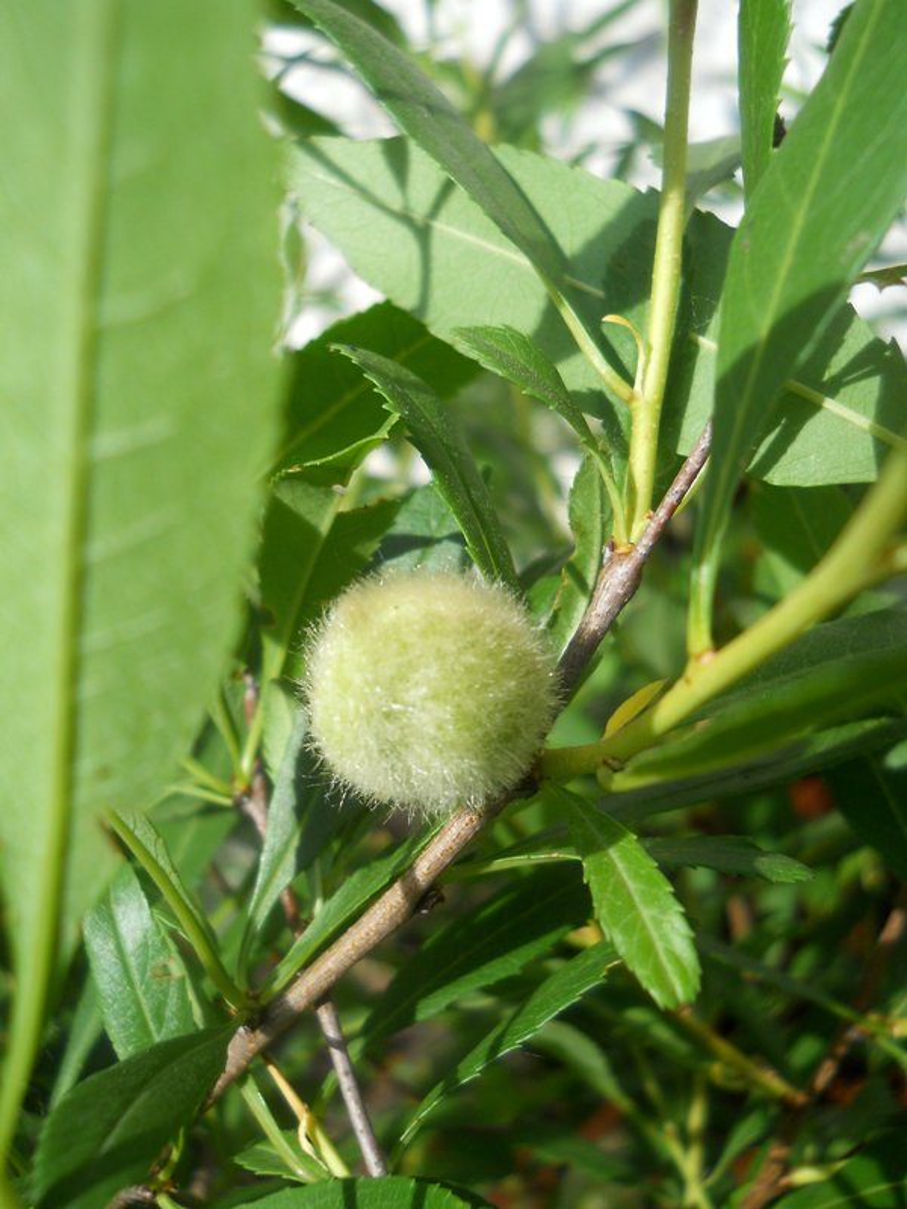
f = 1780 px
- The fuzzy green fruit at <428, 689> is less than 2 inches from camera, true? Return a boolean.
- false
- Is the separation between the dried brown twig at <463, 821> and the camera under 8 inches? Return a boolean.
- true
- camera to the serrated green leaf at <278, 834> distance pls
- 5.3 inches
